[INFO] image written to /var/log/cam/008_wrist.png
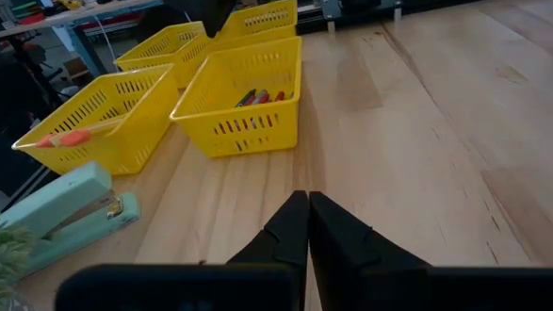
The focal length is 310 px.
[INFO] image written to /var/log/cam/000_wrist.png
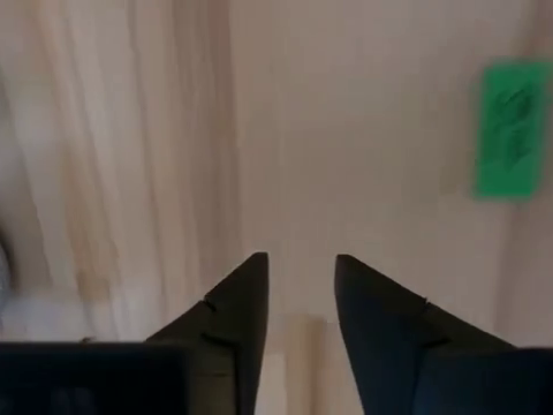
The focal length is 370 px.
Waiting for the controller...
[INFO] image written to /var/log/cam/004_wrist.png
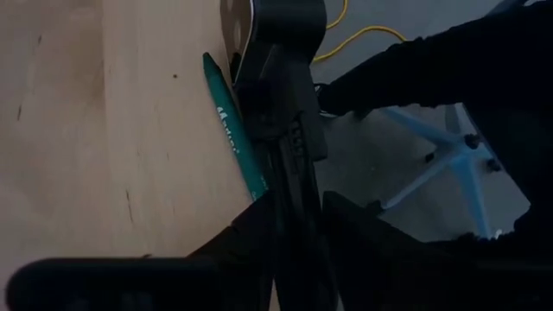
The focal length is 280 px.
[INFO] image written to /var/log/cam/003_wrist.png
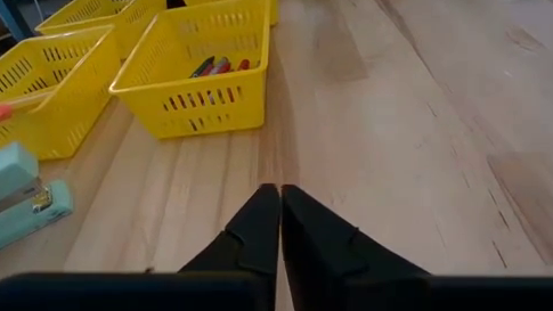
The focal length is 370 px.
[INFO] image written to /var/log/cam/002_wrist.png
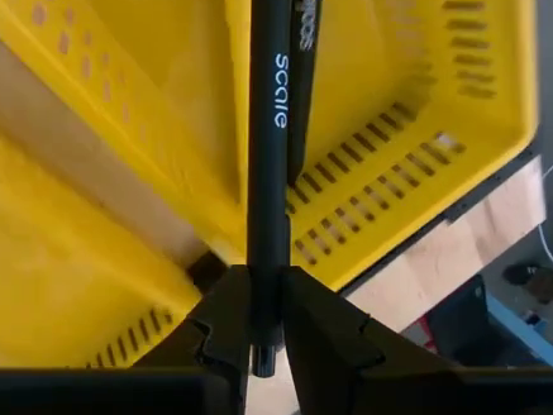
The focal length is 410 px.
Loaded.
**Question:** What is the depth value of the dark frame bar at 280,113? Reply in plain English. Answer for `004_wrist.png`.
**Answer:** Estimated at 10.6 centimeters.

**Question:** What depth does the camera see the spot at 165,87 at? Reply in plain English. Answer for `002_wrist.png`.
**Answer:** Depth: 14.0 centimeters.

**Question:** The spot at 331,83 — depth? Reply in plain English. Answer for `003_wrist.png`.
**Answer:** The spot at 331,83 sits about 31.6 centimeters away.

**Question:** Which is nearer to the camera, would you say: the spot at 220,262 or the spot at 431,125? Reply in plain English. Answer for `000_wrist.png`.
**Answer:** The closer one is the spot at 431,125.

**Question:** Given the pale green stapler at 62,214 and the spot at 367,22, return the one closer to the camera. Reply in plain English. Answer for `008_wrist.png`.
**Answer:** the pale green stapler at 62,214

